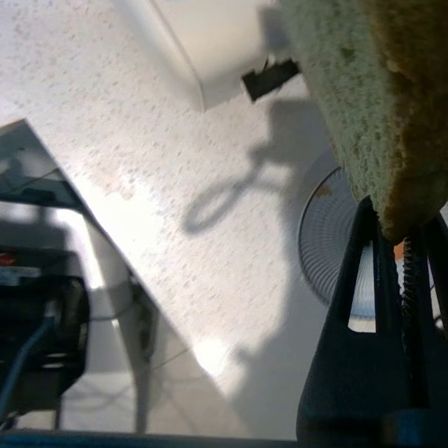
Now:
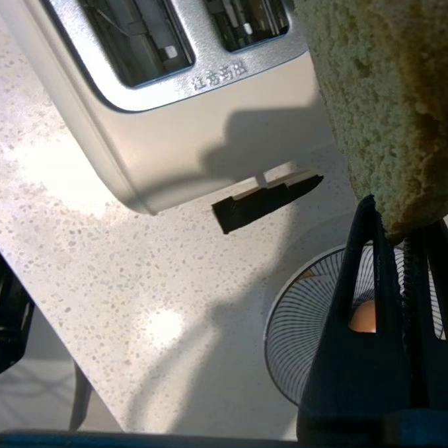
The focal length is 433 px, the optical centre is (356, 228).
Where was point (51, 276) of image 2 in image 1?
[118, 211]
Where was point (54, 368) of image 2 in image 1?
[115, 380]
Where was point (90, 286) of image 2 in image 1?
[149, 217]
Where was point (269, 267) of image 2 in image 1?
[293, 190]
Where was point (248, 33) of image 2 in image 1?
out of view
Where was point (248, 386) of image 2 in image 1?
[291, 302]
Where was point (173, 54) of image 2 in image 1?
out of view
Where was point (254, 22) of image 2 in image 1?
out of view
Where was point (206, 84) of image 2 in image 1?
out of view
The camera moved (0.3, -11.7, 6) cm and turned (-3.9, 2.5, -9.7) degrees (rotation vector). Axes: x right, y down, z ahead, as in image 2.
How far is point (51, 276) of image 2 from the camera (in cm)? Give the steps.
In image 1: (118, 211)
Lens distortion: small
With the camera's turn undone = (118, 211) rotated by (3.9, -2.5, 9.7) degrees = (100, 138)
Disparity in y = 138 − 276 = -138 px
Pixels from centre = 138 − 228 = -90 px
Depth = (focal length × move down − pixels from centre × move ahead) ÷ disparity = (433 × (-11.7) − (-90) × 6) ÷ (-138) = (-5066.1 − (-540)) ÷ (-138) = -4526.1 ÷ (-138) = 32.8 cm
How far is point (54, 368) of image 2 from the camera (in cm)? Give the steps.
In image 1: (115, 380)
Lens distortion: small
With the camera's turn undone = (115, 380) rotated by (3.9, -2.5, 9.7) degrees = (74, 307)
Disparity in y = 307 − 368 = -61 px
Pixels from centre = 307 − 228 = 79 px
Depth = (focal length × move down − pixels from centre × move ahead) ÷ disparity = (433 × (-11.7) − 79 × 6) ÷ (-61) = (-5066.1 − 474) ÷ (-61) = -5540.1 ÷ (-61) = 90.8 cm
